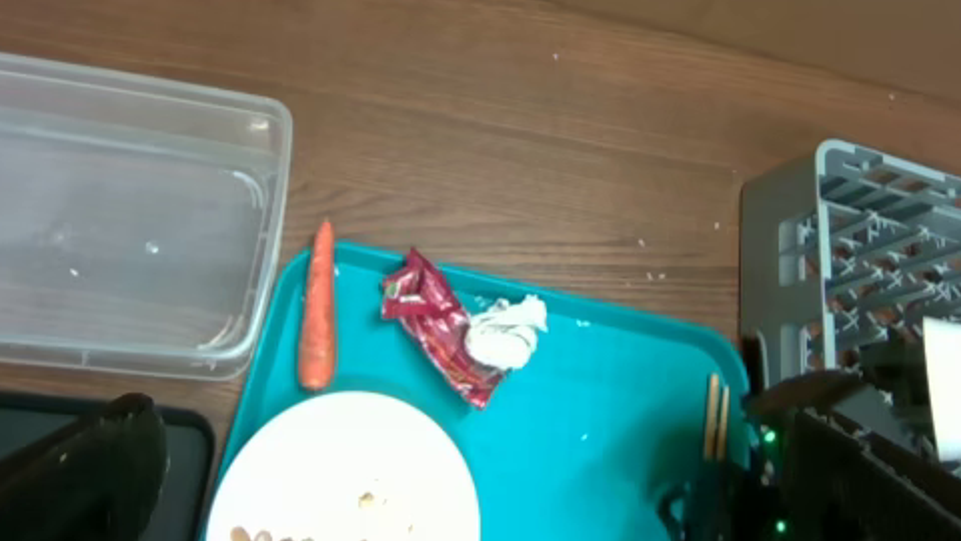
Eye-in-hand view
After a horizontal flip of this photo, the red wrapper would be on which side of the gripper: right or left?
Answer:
right
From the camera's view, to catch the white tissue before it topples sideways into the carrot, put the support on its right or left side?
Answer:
left
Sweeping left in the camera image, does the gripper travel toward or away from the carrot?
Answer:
toward
